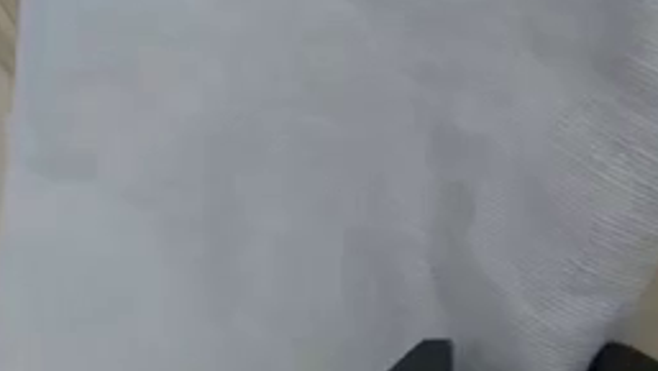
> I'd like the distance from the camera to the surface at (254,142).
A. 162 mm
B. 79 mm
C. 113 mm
C
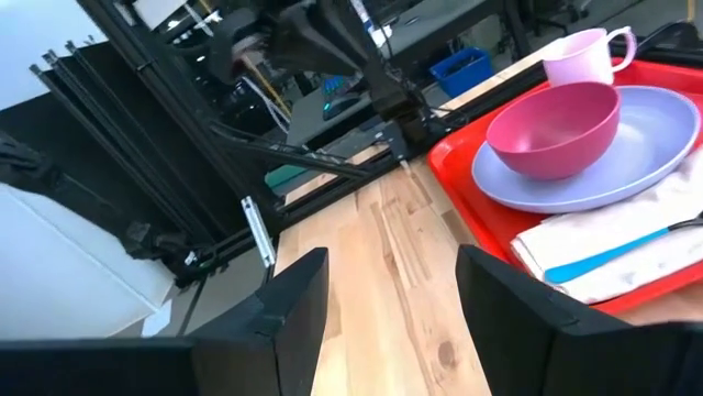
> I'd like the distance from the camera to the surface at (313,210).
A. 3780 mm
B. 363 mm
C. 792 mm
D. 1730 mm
C
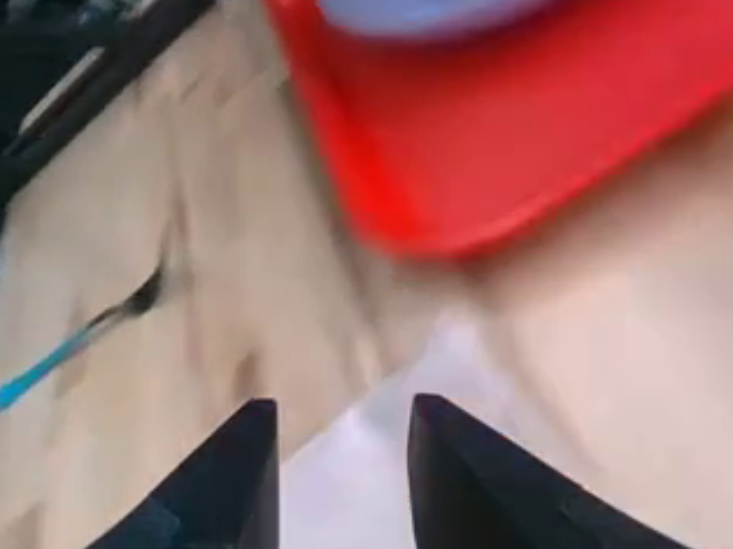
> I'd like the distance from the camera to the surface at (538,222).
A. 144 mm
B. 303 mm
B
